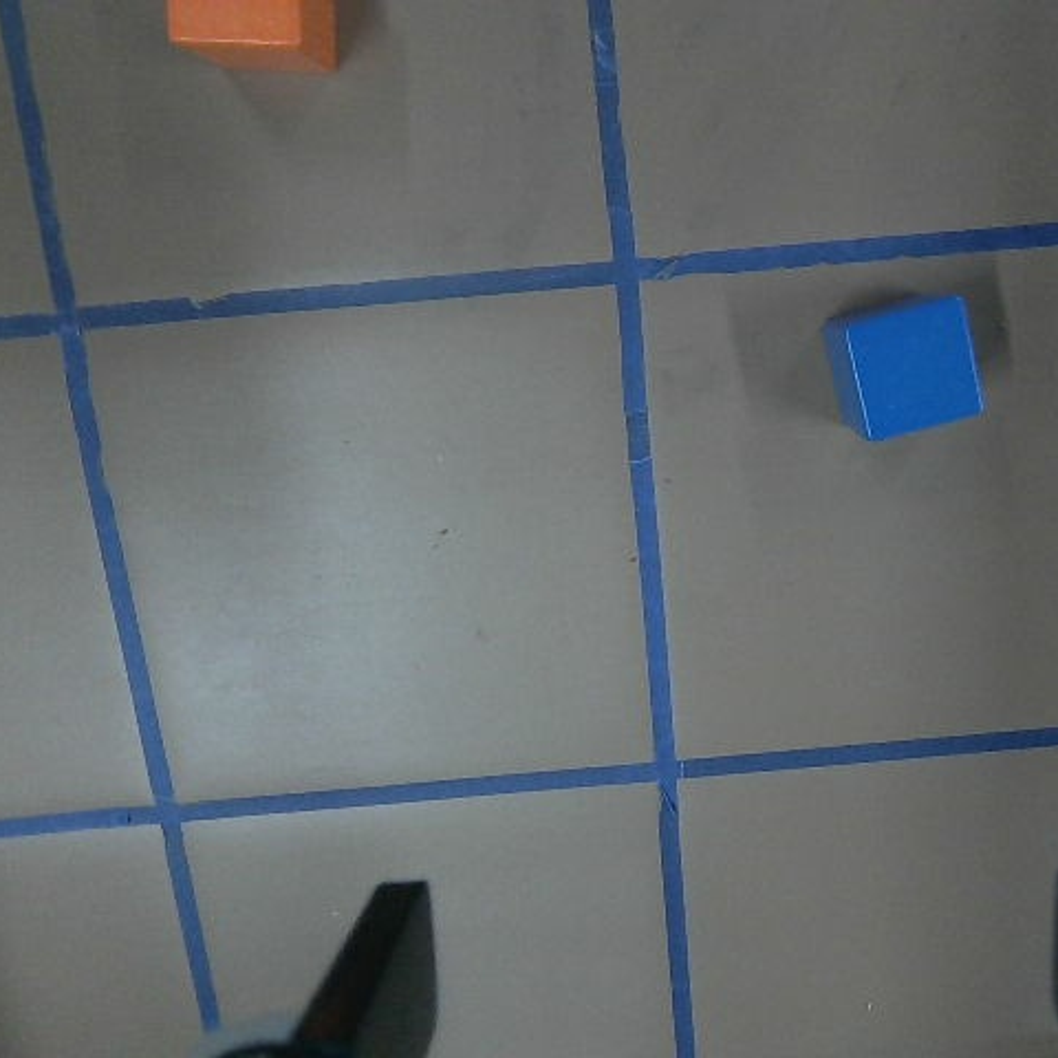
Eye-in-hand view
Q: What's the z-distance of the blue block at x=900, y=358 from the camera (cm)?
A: Its depth is about 41.0 centimetres.
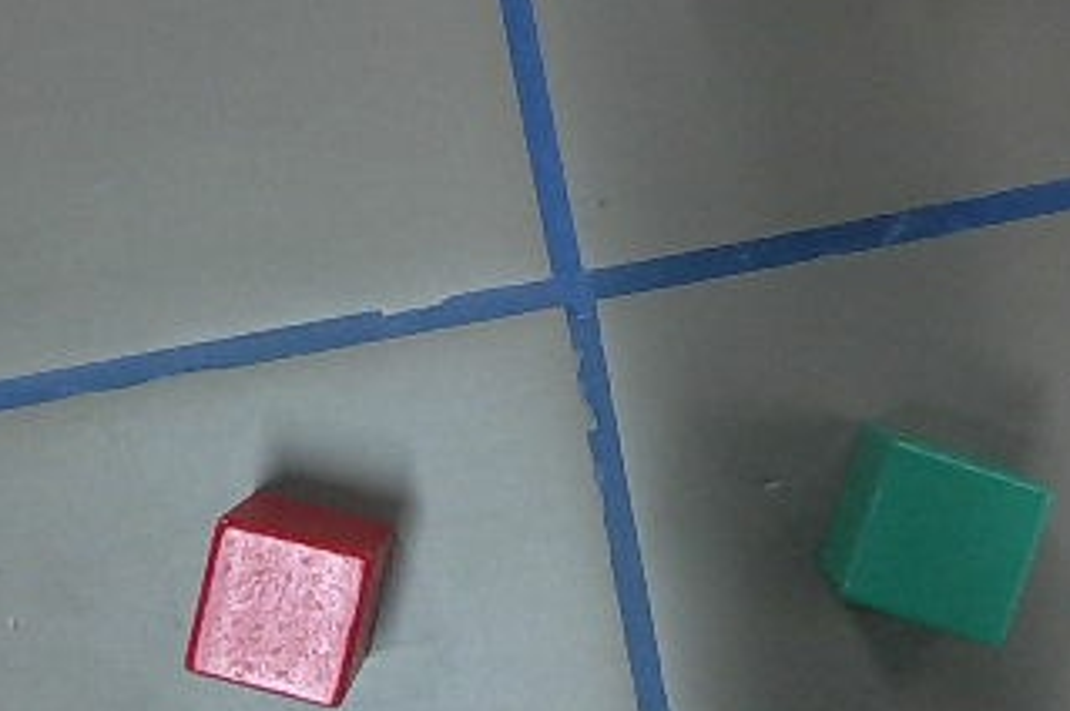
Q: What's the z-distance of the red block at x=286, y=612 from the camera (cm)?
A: Its depth is about 46.6 centimetres.
